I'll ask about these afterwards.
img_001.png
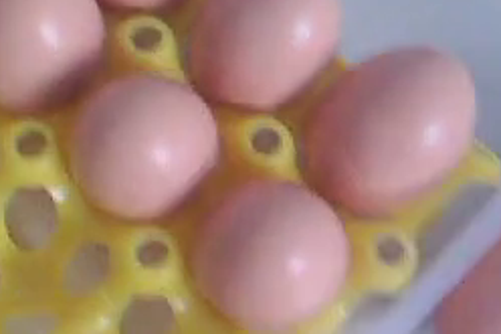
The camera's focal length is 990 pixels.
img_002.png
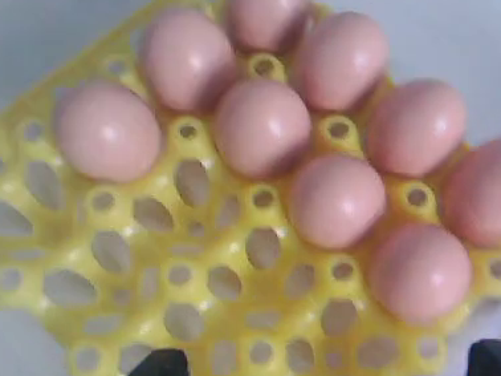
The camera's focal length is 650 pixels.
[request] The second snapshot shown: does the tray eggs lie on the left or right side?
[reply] right
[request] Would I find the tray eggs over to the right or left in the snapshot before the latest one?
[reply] left
